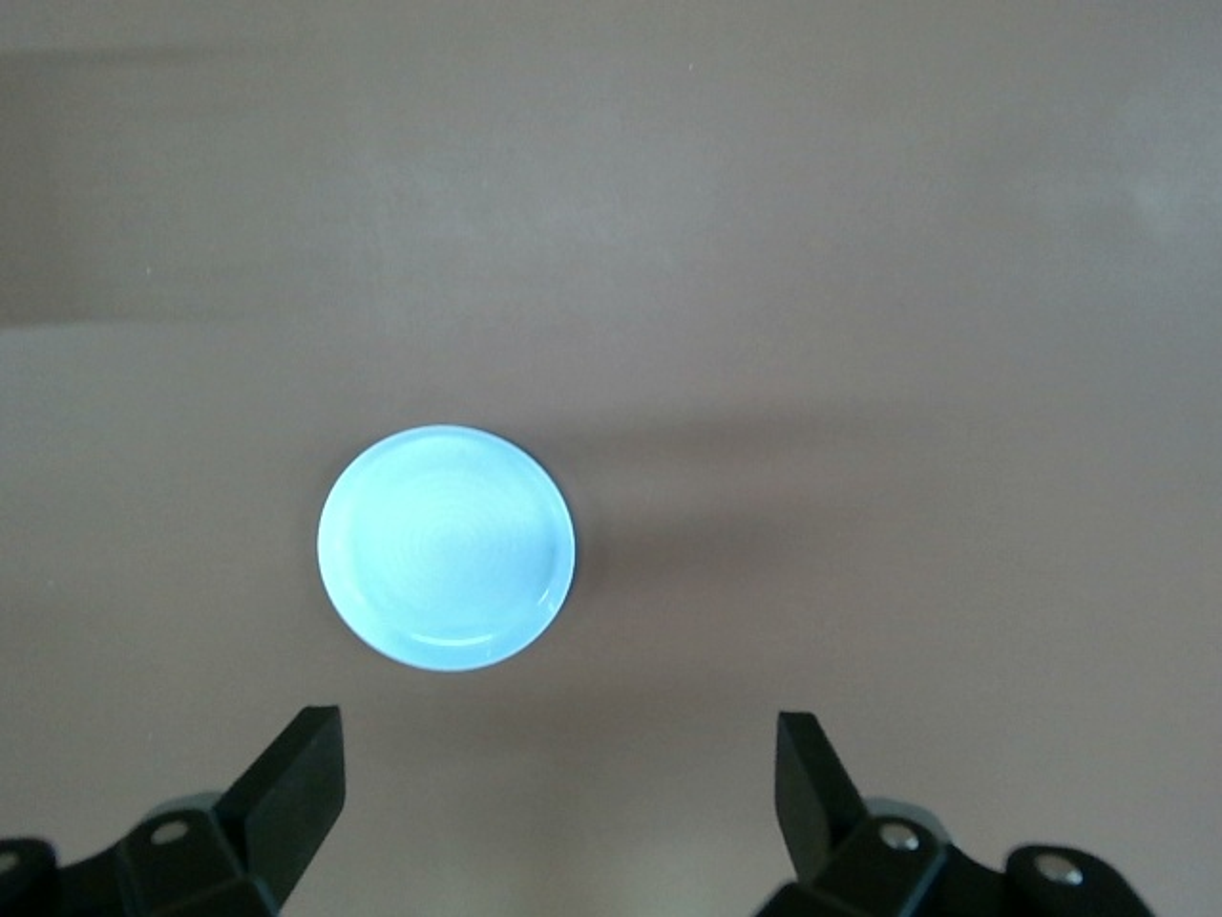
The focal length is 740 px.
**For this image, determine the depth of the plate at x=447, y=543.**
Roughly 0.550 metres

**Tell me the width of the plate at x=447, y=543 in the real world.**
Roughly 0.187 metres

